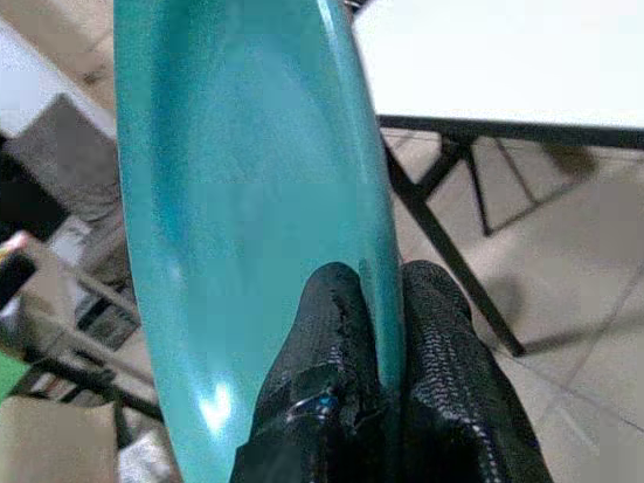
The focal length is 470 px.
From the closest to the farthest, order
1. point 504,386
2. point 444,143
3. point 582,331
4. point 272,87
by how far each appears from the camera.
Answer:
point 504,386
point 272,87
point 444,143
point 582,331

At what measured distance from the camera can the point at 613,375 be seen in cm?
81.9

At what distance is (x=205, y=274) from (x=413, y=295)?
0.136 m

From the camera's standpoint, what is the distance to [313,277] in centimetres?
8.9

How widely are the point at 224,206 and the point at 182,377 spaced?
80mm

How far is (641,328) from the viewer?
2.710 feet

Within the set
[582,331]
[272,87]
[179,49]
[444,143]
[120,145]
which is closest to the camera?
[272,87]

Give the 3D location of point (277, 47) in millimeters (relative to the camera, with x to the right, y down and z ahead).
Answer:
(-11, -47, 116)

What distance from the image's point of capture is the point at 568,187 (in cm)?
110.1

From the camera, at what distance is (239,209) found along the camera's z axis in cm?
16.4

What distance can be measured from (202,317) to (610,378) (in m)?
0.860

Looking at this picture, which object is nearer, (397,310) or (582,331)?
(397,310)

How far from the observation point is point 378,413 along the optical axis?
62 mm

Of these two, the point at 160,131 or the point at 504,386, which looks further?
the point at 160,131

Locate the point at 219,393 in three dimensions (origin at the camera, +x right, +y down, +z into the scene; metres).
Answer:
(-0.041, 0.061, 0.192)

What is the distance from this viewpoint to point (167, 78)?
17.5 cm

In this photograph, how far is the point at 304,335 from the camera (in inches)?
2.80

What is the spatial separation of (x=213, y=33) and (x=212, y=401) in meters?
0.137

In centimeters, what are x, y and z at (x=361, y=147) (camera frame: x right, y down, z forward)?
(0.5, -1.2, 6.1)

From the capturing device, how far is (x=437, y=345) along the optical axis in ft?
0.216

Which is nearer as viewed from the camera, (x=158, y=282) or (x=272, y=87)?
(x=272, y=87)

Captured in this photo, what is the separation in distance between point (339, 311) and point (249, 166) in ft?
0.281

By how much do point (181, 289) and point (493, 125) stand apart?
0.754 ft
